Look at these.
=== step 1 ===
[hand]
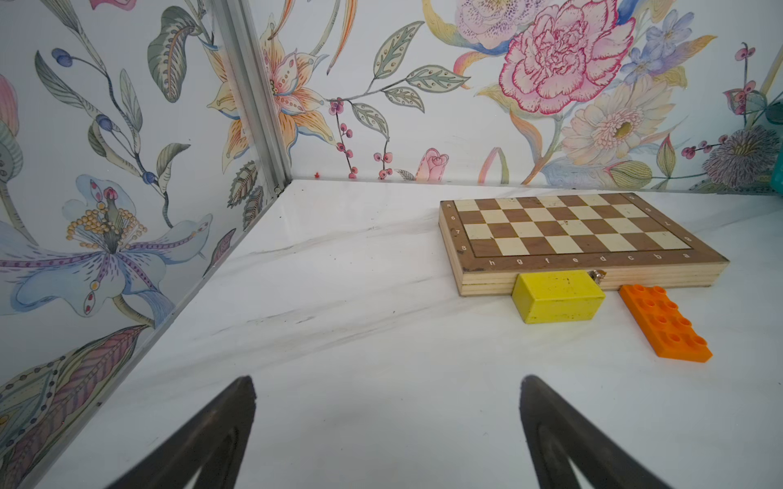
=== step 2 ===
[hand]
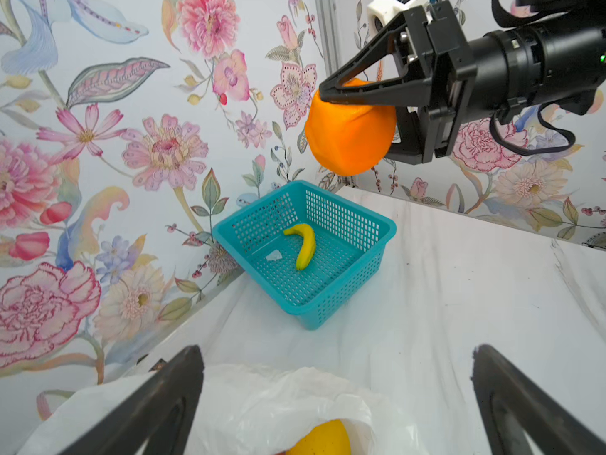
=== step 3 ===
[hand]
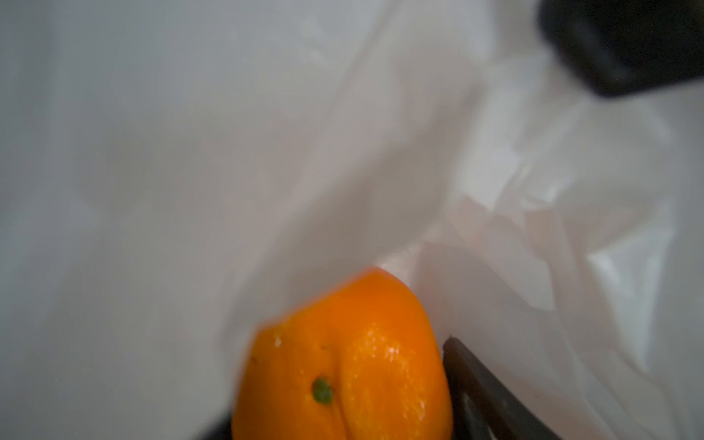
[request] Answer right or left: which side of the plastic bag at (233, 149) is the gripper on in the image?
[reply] right
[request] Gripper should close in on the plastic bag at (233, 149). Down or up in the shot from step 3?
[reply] up
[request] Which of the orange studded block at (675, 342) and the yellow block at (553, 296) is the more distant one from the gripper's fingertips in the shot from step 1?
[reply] the orange studded block
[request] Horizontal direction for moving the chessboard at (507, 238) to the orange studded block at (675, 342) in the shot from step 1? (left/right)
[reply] right
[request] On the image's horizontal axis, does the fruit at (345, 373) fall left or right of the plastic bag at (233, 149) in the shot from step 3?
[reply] right
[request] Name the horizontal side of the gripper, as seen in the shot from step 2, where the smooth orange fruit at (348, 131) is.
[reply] right
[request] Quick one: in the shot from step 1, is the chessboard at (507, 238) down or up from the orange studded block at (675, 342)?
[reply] up
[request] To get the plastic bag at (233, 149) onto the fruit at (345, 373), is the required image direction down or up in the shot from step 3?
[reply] down
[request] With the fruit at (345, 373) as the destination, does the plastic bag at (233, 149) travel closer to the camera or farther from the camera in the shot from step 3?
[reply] closer
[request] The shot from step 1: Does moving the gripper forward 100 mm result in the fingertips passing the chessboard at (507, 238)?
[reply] no
